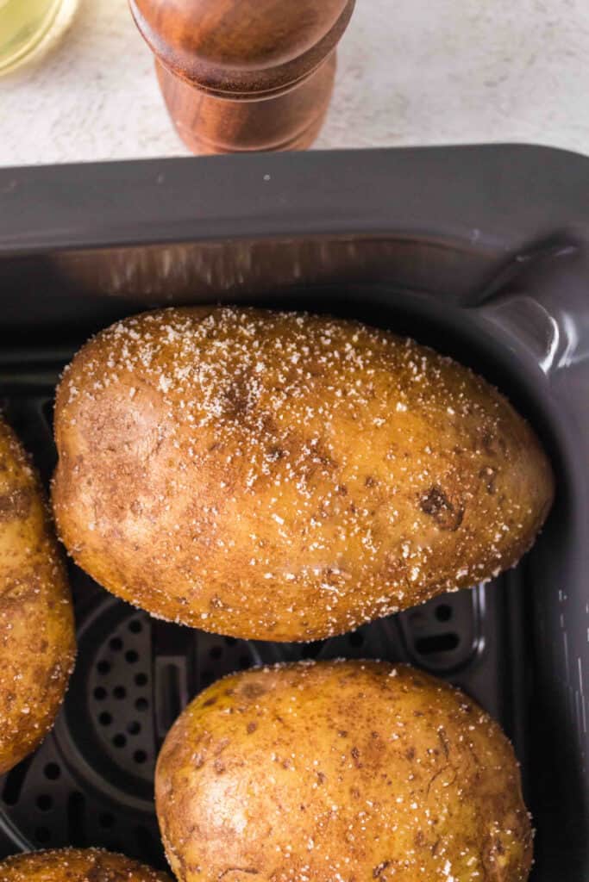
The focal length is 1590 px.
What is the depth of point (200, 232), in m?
0.414
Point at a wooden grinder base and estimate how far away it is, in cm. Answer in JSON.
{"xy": [249, 114], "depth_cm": 44.3}
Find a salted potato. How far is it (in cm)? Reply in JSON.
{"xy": [286, 470], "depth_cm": 43.5}
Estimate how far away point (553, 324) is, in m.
0.446
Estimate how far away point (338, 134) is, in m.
0.500
